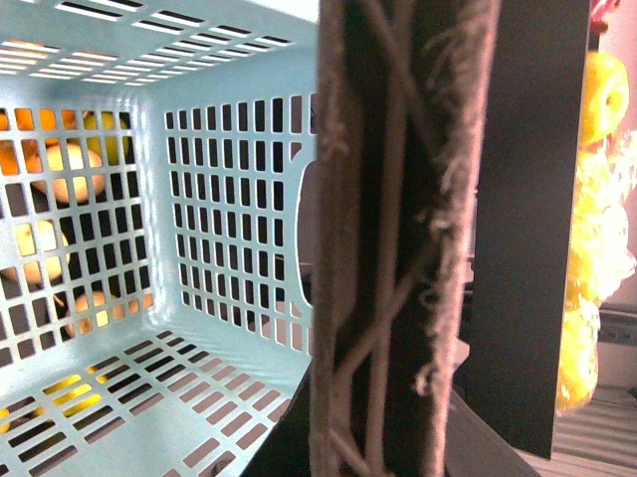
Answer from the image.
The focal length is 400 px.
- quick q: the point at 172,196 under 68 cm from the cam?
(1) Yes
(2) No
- (1) Yes
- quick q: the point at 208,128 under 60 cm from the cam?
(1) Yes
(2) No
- (1) Yes
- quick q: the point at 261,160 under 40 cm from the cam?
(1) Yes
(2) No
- (1) Yes
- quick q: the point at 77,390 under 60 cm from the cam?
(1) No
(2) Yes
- (2) Yes
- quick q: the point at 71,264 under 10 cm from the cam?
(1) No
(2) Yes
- (1) No
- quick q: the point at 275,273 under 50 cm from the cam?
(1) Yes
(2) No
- (1) Yes
